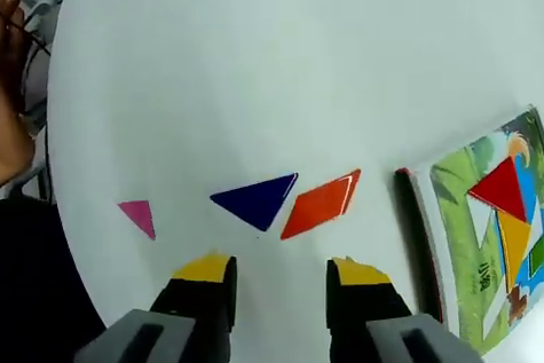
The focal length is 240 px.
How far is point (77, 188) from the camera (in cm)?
15.6
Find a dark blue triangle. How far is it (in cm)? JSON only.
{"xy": [255, 203], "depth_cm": 15.0}
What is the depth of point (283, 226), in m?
0.147
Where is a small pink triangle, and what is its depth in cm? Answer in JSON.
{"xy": [138, 213], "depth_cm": 15.1}
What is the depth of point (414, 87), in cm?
15.8
